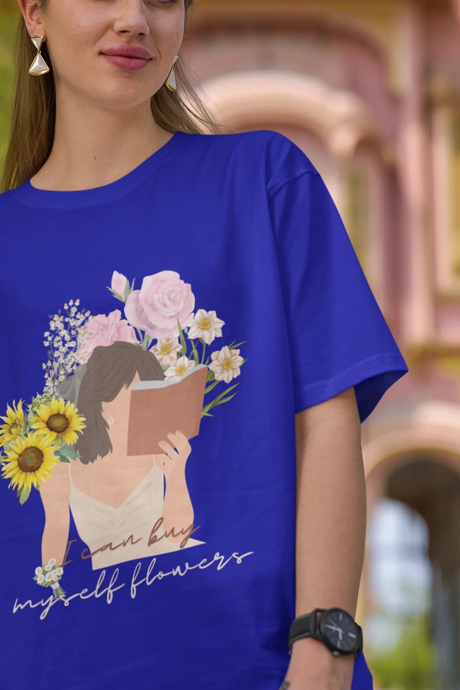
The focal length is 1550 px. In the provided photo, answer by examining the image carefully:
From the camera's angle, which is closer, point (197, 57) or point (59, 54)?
point (59, 54)

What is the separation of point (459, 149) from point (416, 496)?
8508 mm

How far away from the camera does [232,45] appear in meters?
21.3

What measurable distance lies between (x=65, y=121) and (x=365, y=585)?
1768cm

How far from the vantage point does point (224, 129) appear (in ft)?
7.14

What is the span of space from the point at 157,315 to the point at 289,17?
20.1 meters

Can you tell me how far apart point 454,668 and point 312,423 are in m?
20.4

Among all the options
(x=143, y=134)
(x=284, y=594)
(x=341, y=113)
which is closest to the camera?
(x=284, y=594)

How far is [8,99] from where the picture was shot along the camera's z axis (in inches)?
601

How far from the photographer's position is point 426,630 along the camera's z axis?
26.8m

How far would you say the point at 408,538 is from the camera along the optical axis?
2237 centimetres

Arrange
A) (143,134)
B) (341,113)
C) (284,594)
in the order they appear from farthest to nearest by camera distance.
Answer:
(341,113)
(143,134)
(284,594)

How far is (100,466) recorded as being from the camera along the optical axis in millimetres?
1779

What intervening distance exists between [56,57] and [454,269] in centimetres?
1948

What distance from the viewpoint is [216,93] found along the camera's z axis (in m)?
21.1

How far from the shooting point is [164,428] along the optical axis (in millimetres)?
1776

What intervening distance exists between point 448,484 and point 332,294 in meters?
23.3

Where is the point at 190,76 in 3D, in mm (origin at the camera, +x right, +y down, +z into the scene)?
(-57, -393, 2263)

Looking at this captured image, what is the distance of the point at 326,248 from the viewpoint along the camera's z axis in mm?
1854

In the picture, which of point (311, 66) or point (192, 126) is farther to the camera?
point (311, 66)

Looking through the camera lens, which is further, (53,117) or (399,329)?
(399,329)

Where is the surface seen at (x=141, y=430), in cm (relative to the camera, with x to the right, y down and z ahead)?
(-10, 10, 178)

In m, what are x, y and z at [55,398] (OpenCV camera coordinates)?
(-0.21, 0.06, 1.84)
